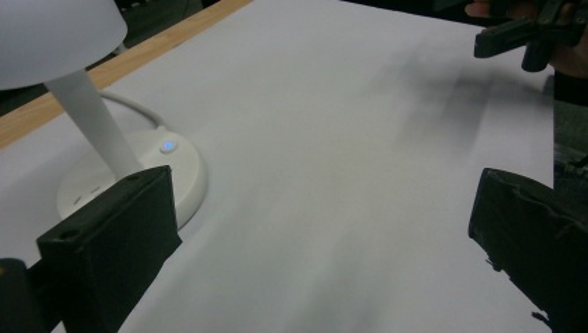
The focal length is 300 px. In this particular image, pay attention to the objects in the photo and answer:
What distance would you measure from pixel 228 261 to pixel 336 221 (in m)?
0.09

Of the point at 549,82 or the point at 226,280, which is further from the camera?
the point at 549,82

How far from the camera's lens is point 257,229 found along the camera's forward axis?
251 millimetres

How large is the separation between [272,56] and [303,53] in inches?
1.78

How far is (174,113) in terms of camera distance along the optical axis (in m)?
0.36

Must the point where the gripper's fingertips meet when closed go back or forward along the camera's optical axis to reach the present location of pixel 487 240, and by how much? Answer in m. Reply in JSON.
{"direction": "back", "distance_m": 0.032}

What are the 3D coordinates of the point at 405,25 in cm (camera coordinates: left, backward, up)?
(-18.4, -49.5, 23.3)

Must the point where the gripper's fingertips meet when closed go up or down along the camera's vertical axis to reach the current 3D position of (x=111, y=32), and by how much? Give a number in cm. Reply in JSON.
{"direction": "up", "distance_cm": 8.2}

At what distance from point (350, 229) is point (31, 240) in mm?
265

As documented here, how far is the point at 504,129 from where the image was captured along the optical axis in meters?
0.32

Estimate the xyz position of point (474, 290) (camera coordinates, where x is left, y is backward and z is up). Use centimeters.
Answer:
(-13.0, -21.5, -8.9)

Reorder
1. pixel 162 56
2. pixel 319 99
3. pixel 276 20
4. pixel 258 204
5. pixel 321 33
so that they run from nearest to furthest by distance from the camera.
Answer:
pixel 258 204 → pixel 319 99 → pixel 162 56 → pixel 321 33 → pixel 276 20

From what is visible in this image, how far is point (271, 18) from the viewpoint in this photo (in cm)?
52.4

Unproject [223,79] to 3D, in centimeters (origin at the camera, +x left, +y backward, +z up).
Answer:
(9.4, -40.1, 11.6)

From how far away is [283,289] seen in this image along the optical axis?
218 millimetres

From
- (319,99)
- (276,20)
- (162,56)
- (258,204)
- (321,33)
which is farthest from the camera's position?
(276,20)

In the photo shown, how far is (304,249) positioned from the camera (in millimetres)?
239

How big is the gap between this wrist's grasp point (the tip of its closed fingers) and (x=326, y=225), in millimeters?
146

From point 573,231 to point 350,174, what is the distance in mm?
230

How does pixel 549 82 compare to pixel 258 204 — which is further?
pixel 549 82

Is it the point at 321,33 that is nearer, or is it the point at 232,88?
the point at 232,88

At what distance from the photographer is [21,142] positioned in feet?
1.08

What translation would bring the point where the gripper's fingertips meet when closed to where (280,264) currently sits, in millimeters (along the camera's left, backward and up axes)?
(20, -118, -67)

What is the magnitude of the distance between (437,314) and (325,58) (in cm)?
34.6

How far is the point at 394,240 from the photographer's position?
24.2 centimetres

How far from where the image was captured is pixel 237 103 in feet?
1.20

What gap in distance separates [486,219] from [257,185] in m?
0.22
